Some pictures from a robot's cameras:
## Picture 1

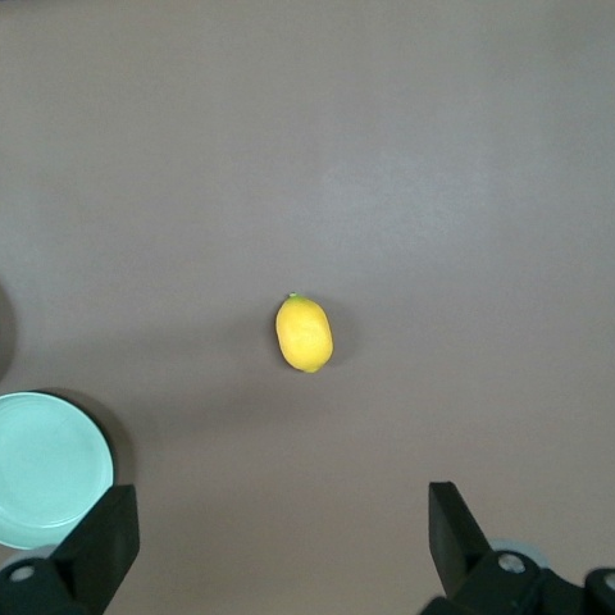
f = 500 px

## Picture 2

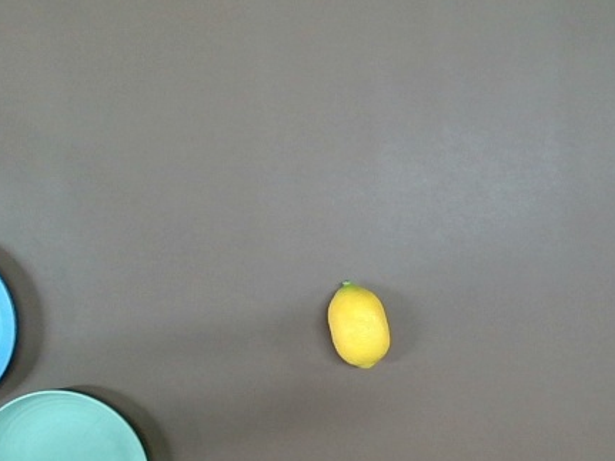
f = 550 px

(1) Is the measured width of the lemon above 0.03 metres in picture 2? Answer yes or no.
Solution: Yes.
